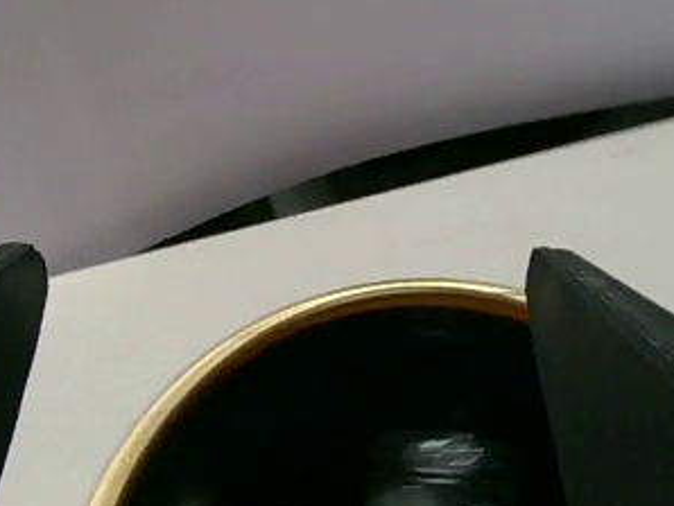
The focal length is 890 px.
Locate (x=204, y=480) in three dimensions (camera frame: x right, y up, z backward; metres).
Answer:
(-0.050, -0.085, -0.343)

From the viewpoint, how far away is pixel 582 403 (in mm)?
125

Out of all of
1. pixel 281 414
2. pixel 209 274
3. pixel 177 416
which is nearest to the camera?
pixel 177 416

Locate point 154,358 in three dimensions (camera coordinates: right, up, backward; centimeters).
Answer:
(-12.5, -7.1, -61.5)

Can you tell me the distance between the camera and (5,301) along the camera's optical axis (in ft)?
0.437

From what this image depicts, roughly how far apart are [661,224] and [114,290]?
16.36 inches

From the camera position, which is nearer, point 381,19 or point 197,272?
point 381,19

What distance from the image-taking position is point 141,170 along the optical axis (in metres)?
0.650

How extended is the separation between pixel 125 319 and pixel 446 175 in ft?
0.940

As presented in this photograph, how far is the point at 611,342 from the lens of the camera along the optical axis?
0.112 meters

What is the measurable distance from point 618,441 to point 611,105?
2.304 feet

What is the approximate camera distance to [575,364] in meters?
0.128

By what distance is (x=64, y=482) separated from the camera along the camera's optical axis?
561mm

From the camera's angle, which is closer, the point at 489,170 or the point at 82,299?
the point at 82,299

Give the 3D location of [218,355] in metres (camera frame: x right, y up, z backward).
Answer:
(-0.041, -0.035, -0.308)

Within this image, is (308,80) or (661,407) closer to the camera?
(661,407)

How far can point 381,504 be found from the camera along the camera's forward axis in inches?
15.34

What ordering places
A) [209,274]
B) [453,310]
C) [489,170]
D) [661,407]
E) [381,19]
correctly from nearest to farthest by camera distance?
[661,407] → [453,310] → [381,19] → [209,274] → [489,170]

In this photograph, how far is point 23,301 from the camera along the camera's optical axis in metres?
0.142

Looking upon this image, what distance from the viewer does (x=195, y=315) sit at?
63.5cm

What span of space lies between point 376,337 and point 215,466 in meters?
0.078

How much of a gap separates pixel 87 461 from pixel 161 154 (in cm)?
21.9

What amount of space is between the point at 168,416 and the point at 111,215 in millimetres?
401
